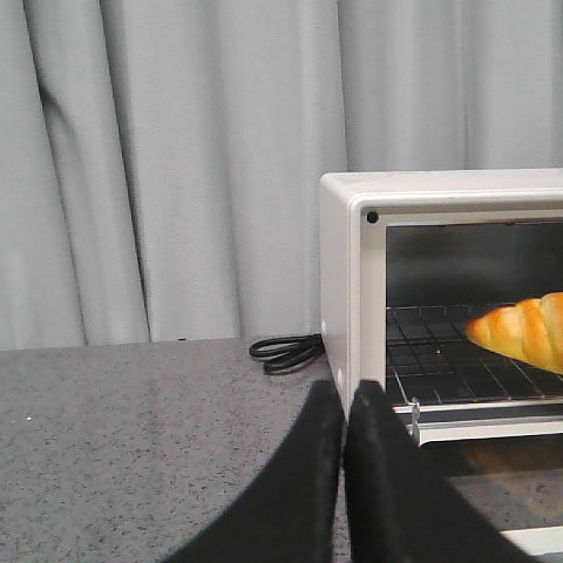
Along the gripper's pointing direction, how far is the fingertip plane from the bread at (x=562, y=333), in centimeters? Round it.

26 centimeters

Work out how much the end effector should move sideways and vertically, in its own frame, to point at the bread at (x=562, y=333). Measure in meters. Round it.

right by 0.15 meters and down by 0.12 meters

